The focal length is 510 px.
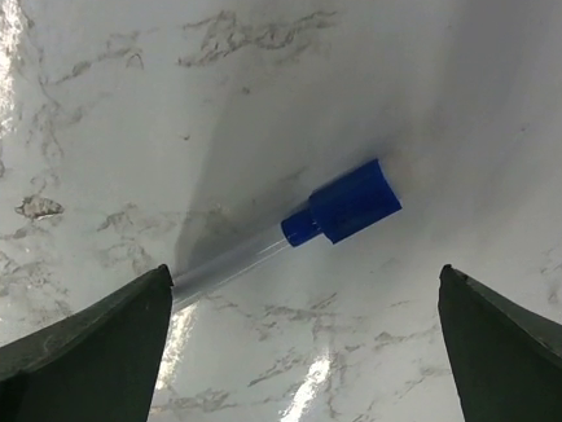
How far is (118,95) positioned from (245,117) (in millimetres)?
33

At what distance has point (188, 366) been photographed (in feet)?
0.613

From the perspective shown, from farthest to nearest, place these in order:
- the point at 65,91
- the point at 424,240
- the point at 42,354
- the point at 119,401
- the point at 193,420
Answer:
the point at 193,420
the point at 424,240
the point at 65,91
the point at 119,401
the point at 42,354

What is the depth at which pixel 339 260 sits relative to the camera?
163 millimetres

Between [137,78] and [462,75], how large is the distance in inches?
3.33

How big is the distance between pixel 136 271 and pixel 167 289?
2.1 centimetres

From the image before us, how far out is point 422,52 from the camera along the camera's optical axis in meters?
0.128

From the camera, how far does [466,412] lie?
118 mm

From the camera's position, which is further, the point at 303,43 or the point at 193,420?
the point at 193,420

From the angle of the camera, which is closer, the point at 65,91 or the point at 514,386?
the point at 514,386

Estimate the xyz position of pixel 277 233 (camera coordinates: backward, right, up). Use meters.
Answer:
(-0.156, -0.001, -0.007)

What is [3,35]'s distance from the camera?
0.124m

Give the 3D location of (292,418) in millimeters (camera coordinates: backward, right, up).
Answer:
(-205, 5, -84)

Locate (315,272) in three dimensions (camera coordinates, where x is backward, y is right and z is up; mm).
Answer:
(-165, 11, -20)

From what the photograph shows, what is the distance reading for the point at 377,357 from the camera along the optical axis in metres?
0.187

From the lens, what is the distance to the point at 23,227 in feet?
0.502

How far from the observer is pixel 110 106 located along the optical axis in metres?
0.134

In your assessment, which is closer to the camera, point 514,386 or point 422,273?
point 514,386

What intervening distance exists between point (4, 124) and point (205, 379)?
0.363 feet

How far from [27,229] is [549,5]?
0.157 metres

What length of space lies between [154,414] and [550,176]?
167 mm

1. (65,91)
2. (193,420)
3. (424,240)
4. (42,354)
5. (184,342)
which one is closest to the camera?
(42,354)

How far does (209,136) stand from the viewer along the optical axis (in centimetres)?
13.9
